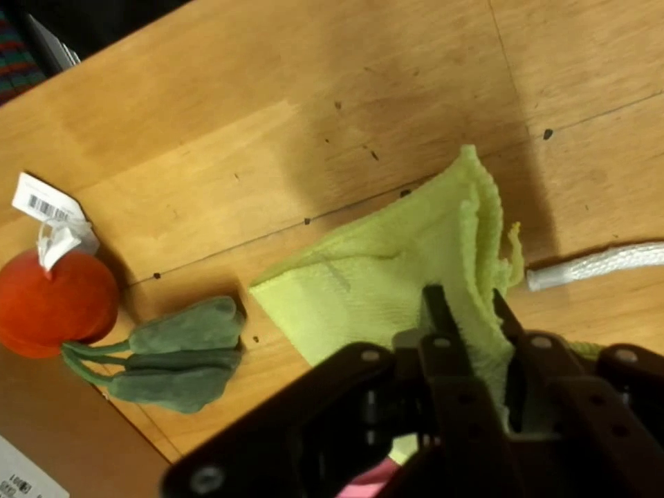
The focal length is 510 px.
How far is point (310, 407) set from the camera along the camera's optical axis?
0.332 feet

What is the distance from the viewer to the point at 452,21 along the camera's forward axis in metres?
0.27

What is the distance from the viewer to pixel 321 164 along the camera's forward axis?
0.32m

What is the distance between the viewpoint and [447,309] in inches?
5.78

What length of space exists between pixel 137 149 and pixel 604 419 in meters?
0.32

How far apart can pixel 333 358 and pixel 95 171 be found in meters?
0.29

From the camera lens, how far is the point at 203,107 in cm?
31.8

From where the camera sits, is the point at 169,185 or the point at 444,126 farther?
the point at 169,185

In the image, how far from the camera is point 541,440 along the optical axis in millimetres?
93

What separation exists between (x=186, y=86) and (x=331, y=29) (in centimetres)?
9.5

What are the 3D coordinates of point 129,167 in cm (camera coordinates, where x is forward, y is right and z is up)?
(34.9, -13.3, 5.4)

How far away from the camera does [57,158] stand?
0.36m

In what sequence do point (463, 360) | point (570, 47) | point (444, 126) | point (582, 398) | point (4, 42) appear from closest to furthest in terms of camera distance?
1. point (582, 398)
2. point (463, 360)
3. point (570, 47)
4. point (444, 126)
5. point (4, 42)

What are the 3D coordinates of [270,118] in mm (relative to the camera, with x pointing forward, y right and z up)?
(313, -37, 79)

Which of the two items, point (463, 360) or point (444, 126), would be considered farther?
point (444, 126)

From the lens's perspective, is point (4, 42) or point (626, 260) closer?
point (626, 260)

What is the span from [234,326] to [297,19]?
0.21 metres

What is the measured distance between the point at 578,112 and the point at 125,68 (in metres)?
0.27

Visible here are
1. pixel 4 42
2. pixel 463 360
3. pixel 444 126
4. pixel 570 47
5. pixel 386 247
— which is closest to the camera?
pixel 463 360

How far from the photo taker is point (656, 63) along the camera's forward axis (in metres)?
0.26

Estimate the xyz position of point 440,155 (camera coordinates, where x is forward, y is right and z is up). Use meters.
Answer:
(0.304, 0.066, 0.056)

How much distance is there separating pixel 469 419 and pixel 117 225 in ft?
1.11

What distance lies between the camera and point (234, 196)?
344 mm
